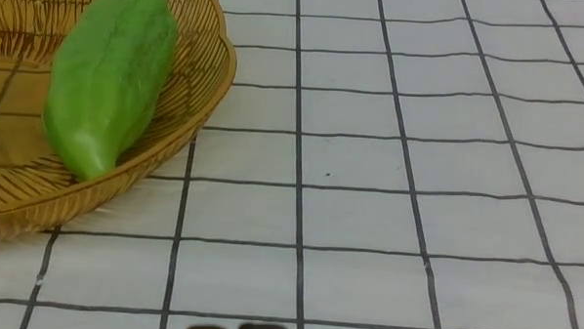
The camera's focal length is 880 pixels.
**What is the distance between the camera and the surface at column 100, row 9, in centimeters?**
It's roughly 39.5 centimeters from the lens.

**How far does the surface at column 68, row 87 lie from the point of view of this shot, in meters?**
Around 0.352 meters.

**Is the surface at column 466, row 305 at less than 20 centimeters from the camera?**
no

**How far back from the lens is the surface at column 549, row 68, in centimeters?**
About 47.7 centimeters from the camera.

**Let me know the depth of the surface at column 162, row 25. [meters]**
Looks like 0.402 meters.

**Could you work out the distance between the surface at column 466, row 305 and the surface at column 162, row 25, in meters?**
~0.182 meters

